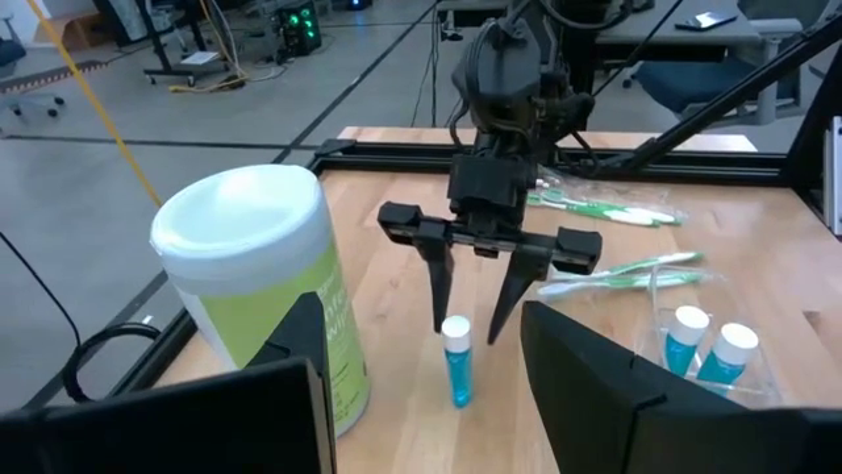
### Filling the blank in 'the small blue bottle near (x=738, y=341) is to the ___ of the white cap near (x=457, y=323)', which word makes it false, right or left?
left

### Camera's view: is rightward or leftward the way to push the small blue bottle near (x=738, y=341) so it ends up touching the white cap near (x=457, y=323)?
leftward

